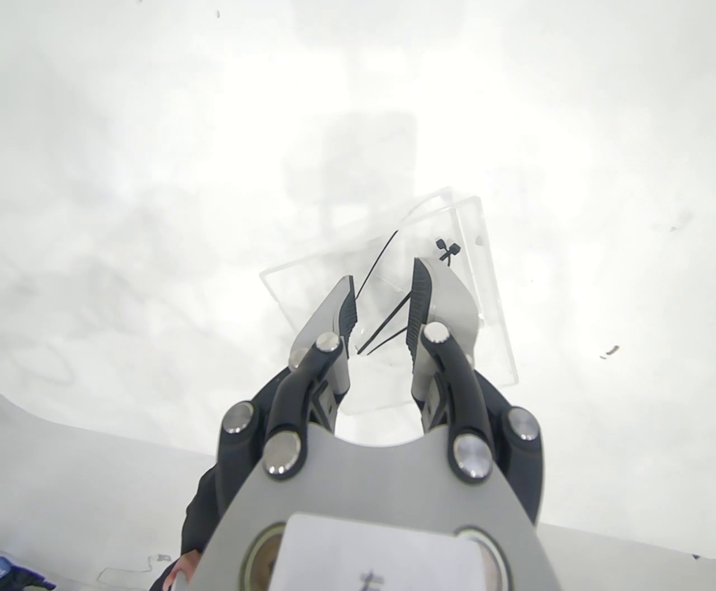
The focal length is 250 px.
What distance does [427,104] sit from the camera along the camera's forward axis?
0.367 ft

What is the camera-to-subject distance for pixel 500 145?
116 mm

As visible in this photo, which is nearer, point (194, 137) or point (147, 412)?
point (194, 137)

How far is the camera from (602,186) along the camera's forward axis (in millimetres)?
119

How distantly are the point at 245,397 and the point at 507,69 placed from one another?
0.272 metres

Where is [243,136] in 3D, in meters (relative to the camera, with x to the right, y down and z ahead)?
(-0.068, -0.070, 0.124)

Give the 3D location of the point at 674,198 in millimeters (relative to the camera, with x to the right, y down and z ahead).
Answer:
(141, -37, 119)

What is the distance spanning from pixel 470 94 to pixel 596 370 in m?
0.184

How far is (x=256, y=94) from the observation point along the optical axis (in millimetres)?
116

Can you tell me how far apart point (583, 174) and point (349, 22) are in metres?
0.123

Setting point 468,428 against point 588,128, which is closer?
point 468,428

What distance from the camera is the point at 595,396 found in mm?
174

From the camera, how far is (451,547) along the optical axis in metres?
0.045

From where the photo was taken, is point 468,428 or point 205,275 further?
point 205,275

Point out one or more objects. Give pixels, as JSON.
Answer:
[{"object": "clear plastic plate", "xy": [482, 291]}]

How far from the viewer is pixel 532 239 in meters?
0.133

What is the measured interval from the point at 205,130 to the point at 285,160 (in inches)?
1.62

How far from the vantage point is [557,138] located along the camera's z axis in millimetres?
113
